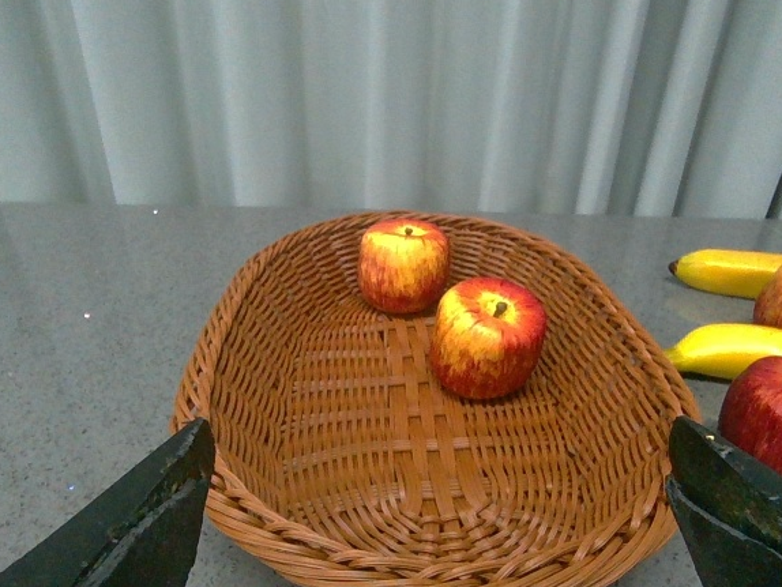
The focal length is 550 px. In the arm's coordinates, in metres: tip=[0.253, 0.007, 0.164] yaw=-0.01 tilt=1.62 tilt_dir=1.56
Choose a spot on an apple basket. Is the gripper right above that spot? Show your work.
Apple basket: at (398, 578)
Spot straight below the gripper: below the image
Error right in the image ≈ -0.002 m
Error up in the image ≈ 0.027 m
Image right, in the arm's axes = (cos(yaw), sin(yaw)) = (cos(-0.01), sin(-0.01)) = (1.000, -0.010)
Image up, in the arm's axes = (-sin(yaw), cos(yaw)) = (0.010, 1.000)
Move = error right × image right + error up × image up = -0.002 × (1.000, -0.010) + 0.027 × (0.010, 1.000) = (-0.002, 0.027) m
New position = tip + move = (0.253, 0.007) + (-0.002, 0.027) = (0.251, 0.034) m
Length of the move = √((-0.002)² + 0.027²) = 0.027 m
Lined up (within 0.02 m)? 0.027 ≥ 0.02, so no
